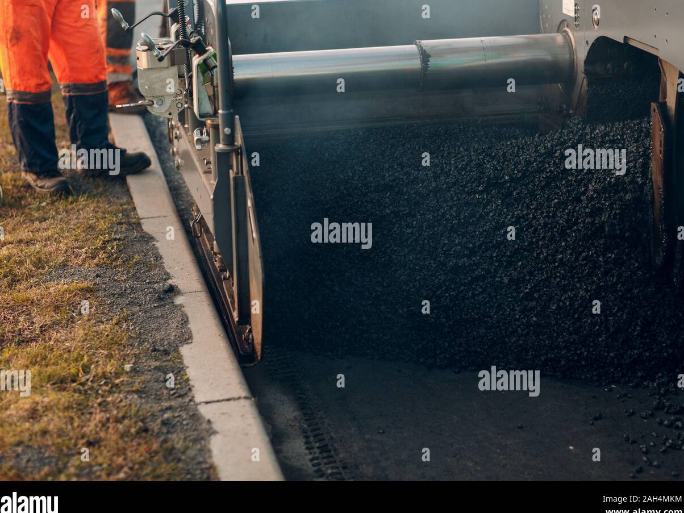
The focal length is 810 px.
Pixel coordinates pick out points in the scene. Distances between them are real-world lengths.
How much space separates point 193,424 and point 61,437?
42 centimetres

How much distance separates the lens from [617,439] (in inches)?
115

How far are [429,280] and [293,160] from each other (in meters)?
1.03

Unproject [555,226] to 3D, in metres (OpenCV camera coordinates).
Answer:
(0.92, -0.13, 3.50)

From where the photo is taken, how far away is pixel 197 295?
11.7 feet

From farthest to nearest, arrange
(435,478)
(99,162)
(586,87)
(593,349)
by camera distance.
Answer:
1. (99,162)
2. (586,87)
3. (593,349)
4. (435,478)

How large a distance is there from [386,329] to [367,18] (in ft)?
6.17

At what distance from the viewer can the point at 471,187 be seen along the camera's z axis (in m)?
3.69

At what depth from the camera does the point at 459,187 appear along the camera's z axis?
12.2 feet

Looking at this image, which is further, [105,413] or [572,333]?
[572,333]

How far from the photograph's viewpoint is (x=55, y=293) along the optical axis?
3567 millimetres

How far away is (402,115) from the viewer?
14.5 feet

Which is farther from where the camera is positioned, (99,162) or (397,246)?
(99,162)

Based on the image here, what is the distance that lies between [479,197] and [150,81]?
5.03 feet

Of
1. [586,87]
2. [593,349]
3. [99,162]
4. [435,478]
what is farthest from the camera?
[99,162]

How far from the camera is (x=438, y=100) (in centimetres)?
446

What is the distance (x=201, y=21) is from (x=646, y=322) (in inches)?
90.3

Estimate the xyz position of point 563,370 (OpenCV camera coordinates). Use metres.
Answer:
(0.90, 0.46, 3.29)

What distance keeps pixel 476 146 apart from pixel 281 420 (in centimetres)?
164

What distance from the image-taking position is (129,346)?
3.16 metres

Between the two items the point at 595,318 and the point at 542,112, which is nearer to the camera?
the point at 595,318

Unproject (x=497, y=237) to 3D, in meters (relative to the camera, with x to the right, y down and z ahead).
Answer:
(0.68, -0.08, 3.55)

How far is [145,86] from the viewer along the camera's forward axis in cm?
354
